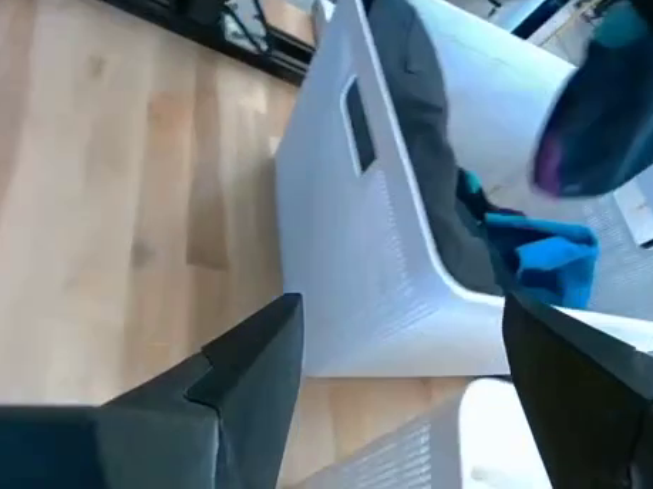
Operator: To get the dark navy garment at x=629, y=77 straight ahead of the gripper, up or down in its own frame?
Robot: Move up.
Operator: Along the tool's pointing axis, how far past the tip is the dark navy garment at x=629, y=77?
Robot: Something like 7.0 in.
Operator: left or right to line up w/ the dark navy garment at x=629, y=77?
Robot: Right!
